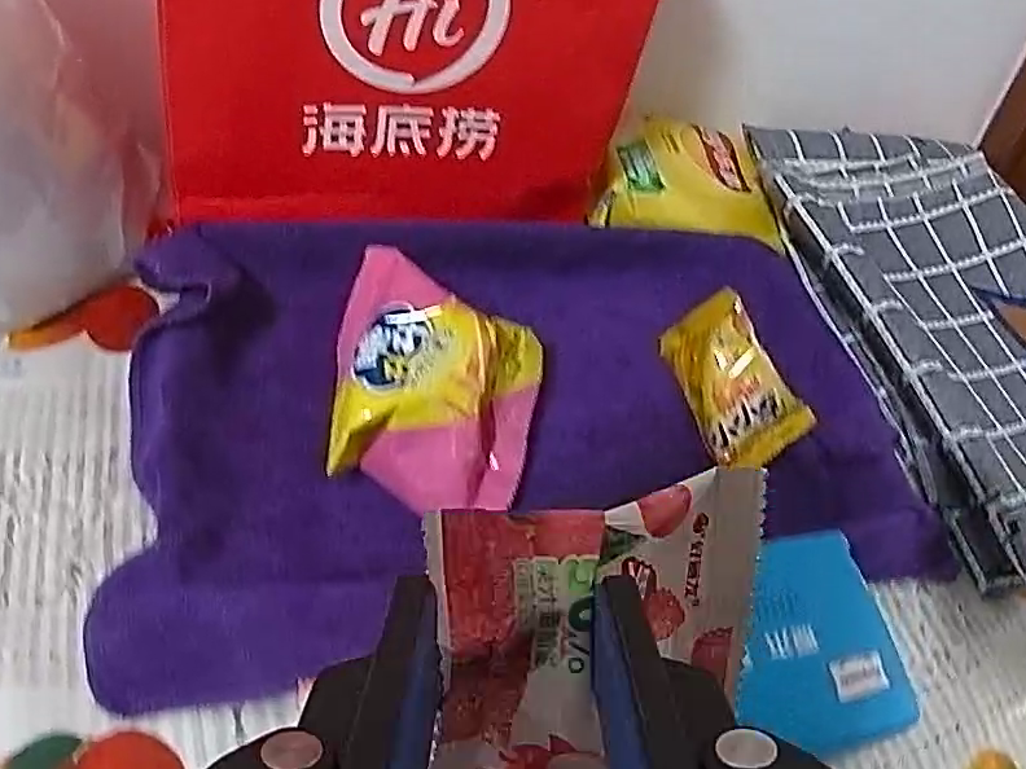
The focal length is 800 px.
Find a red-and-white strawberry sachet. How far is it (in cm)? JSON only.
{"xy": [516, 745], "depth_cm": 11.9}
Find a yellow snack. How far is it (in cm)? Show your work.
Location: (746, 412)
Endpoints: (686, 314), (777, 456)
Size in pixels = √((777 - 686)² + (456 - 314)²) = 169 px
Real size ≈ 8.3 cm
Distance = focal length × real size / size in pixels = 800 × 8.3 / 169 = 39.3 cm
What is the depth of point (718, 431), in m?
0.37
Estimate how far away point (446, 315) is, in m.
0.32
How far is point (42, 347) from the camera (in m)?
0.34
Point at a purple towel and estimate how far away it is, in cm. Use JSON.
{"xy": [271, 563], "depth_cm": 28.2}
